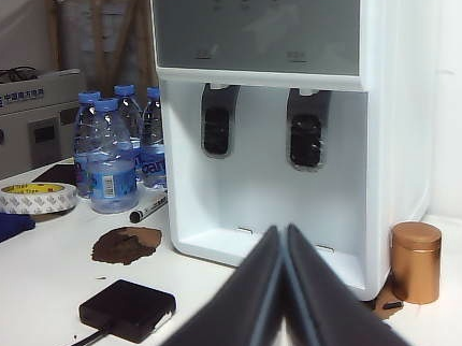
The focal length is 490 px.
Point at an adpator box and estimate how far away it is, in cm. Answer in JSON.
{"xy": [129, 310], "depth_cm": 43.2}
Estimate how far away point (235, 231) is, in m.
0.578
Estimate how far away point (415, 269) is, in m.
0.464
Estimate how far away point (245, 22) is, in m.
0.454
